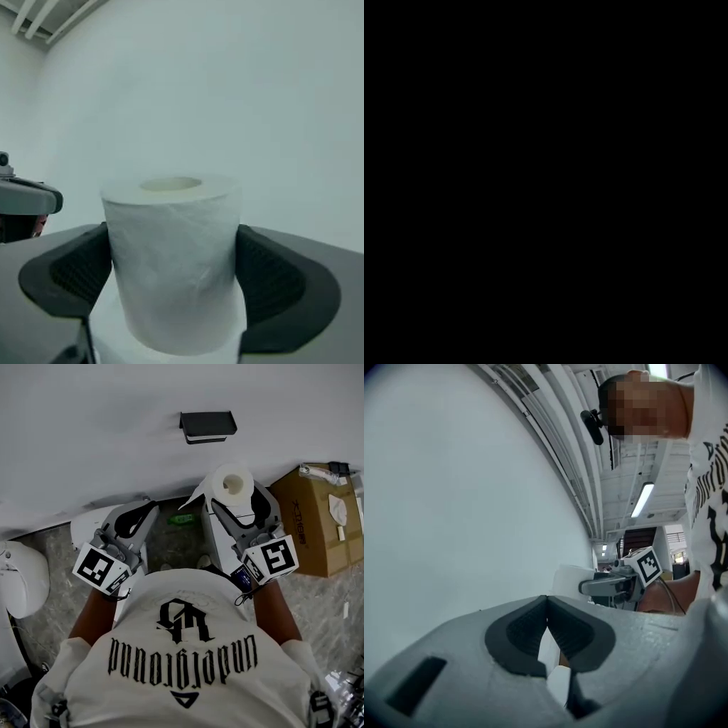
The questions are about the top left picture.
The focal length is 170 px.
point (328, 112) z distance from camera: 31.8cm
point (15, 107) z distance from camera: 119.0cm
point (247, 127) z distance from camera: 40.9cm
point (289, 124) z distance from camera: 36.3cm
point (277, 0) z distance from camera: 32.7cm
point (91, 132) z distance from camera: 70.5cm
